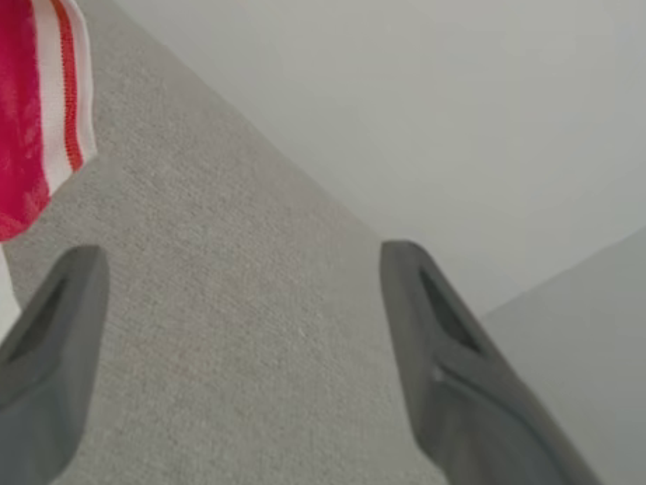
farther from camera: the spot at pixel x=474, y=97 or the spot at pixel x=136, y=195? Answer in a sentence. -> The spot at pixel x=474, y=97 is further.
farther from camera: the spot at pixel x=34, y=342 or the spot at pixel x=254, y=463? Answer in a sentence. -> The spot at pixel x=254, y=463 is further.
farther from camera: the spot at pixel x=28, y=428 or the spot at pixel x=325, y=260? Answer in a sentence. -> The spot at pixel x=325, y=260 is further.
Give me the range from the camera to the spot at pixel x=107, y=212. Answer in a sentence. -> It's about 26.3 cm away.
